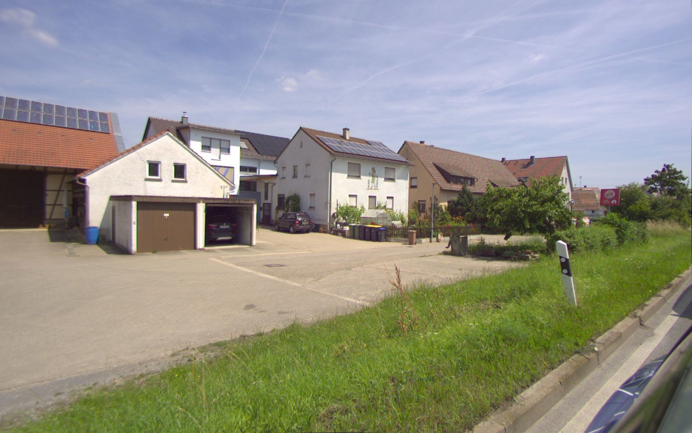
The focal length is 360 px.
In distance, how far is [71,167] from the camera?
26.8 metres

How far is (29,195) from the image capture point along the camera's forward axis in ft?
89.0

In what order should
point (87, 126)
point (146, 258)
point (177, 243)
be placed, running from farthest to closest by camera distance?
point (87, 126) > point (177, 243) > point (146, 258)

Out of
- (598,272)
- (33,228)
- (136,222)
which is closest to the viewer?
(598,272)

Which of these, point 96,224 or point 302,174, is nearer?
point 96,224

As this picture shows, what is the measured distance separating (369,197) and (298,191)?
682 cm

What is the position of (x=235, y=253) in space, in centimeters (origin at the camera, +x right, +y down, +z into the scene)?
(-504, 186, 1706)

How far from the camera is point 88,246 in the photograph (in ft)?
60.2

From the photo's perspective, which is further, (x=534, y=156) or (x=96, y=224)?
(x=534, y=156)

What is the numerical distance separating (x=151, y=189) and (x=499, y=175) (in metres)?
48.2

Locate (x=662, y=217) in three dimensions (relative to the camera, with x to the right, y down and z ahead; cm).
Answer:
(3009, 46, 3349)

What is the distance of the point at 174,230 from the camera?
668 inches

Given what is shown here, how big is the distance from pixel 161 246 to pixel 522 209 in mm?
16270

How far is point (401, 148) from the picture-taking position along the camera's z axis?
45031mm

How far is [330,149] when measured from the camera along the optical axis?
100 feet

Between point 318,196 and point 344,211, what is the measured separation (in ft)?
9.34

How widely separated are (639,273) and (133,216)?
17.4 meters

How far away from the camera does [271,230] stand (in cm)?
3265

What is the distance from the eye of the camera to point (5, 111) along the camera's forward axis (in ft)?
94.5

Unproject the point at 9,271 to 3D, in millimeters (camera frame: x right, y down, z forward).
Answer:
(-10527, 1792, 11354)

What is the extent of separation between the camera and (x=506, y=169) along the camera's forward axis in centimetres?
5842

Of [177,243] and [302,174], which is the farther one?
[302,174]

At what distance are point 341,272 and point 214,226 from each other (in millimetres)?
9939
